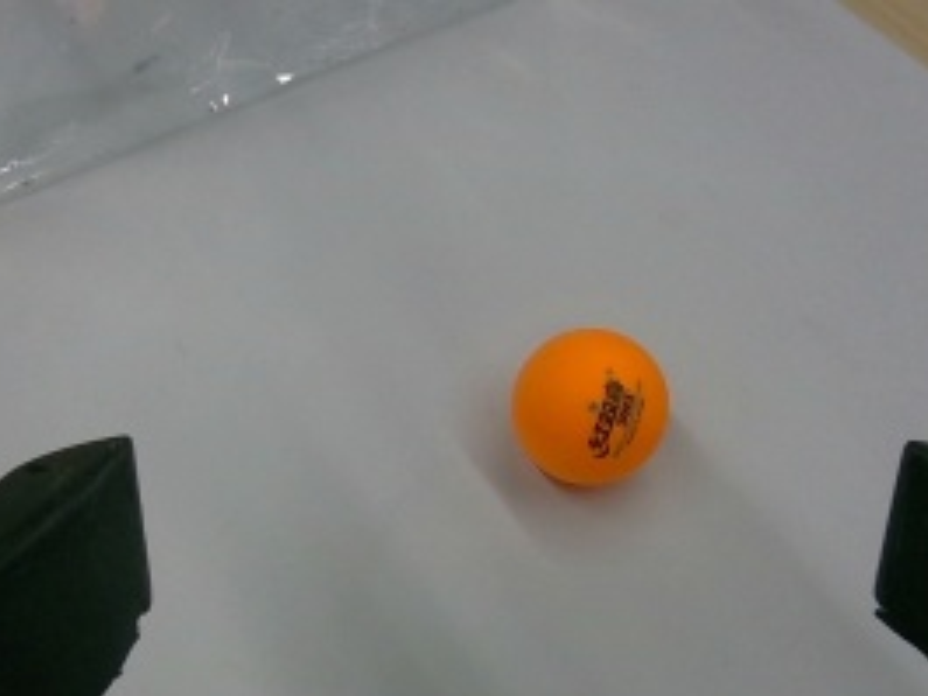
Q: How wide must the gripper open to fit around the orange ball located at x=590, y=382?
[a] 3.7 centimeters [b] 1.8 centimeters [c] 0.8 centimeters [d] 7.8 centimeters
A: [a] 3.7 centimeters
